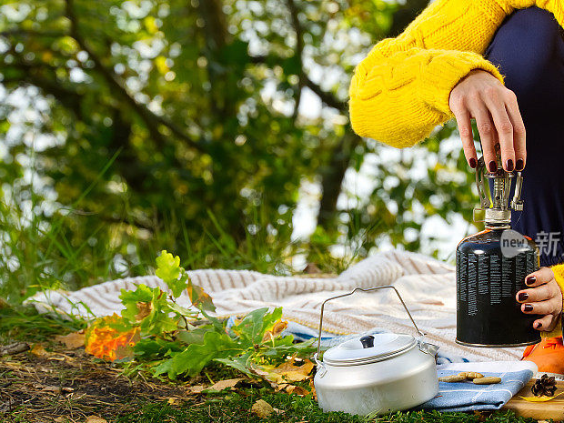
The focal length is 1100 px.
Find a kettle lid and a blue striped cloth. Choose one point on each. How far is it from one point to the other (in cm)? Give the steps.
Kettle lid: at (368, 348), depth: about 138.0 cm
Blue striped cloth: at (480, 392), depth: about 139.4 cm
Gap in the image plane: about 15.3 cm
Depth gap = 139.4 - 138.0 = 1.4 cm
Distance = sqrt(gap in the image plane^2 + depth gap^2) = sqrt(15.3^2 + 1.4^2) = 15.4 cm
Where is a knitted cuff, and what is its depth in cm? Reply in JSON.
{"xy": [448, 76], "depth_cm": 145.9}
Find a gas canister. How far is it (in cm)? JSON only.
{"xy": [496, 268], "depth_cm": 136.6}
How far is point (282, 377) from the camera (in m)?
1.519
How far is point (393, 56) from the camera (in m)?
1.577
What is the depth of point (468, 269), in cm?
137.6
